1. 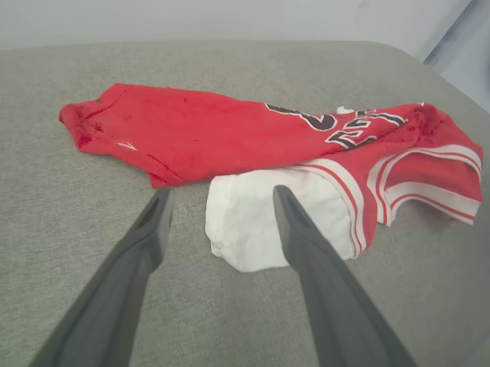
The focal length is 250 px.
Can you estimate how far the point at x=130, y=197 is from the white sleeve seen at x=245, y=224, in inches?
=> 3.7 inches.
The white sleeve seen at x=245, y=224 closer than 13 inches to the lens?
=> Yes.
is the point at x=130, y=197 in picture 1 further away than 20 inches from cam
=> No.
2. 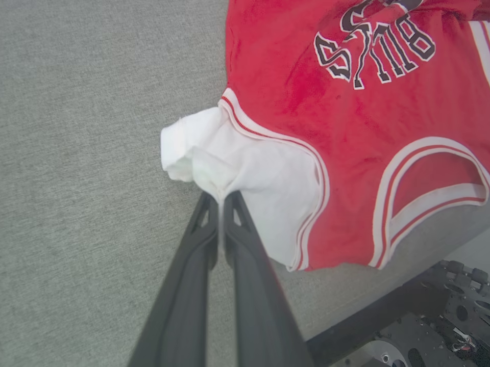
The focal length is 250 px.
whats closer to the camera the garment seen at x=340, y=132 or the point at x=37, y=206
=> The point at x=37, y=206.
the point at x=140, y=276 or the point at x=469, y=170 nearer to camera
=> The point at x=140, y=276.
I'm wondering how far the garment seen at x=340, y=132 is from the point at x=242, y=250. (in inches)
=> 6.6 inches.
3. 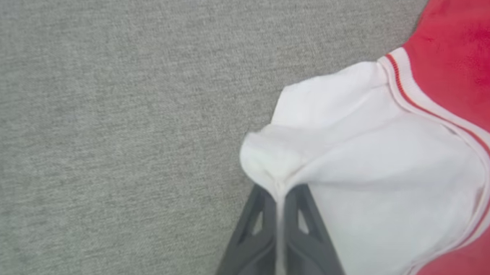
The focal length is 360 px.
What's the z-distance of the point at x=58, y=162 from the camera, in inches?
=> 6.5 inches.
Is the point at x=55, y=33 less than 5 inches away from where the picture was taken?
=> No.
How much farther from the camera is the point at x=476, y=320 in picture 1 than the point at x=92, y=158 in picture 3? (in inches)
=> 2.2 inches.
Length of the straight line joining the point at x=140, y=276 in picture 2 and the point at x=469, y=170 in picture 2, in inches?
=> 11.9 inches.
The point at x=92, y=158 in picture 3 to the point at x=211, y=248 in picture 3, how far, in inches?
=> 2.6 inches.
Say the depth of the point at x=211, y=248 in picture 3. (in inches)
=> 6.2 inches.
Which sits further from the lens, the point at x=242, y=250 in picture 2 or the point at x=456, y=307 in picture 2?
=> The point at x=456, y=307 in picture 2.
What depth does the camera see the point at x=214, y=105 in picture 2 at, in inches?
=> 7.7 inches.
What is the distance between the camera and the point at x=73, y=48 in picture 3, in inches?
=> 7.2 inches.
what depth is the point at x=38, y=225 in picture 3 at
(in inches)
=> 6.2 inches.
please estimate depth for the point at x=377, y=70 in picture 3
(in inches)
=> 6.8 inches.
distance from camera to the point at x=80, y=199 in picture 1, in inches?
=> 7.4 inches.
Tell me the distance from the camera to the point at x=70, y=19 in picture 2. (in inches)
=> 7.6 inches.
